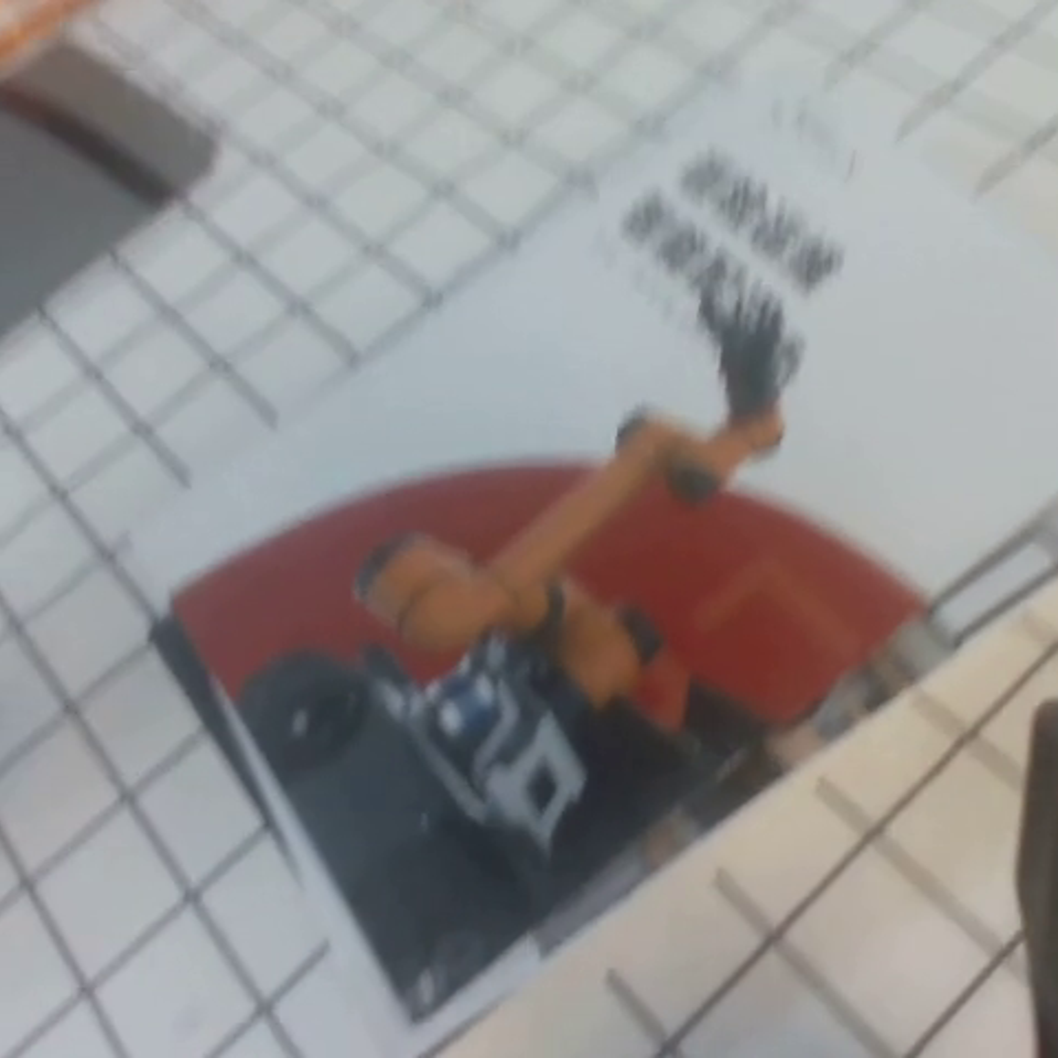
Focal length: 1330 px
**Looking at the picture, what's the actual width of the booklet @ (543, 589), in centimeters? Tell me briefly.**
The booklet @ (543, 589) is roughly 31.0 centimeters across.

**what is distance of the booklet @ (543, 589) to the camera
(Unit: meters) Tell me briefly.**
Seen from the camera, the booklet @ (543, 589) lies at a depth of 0.413 meters.

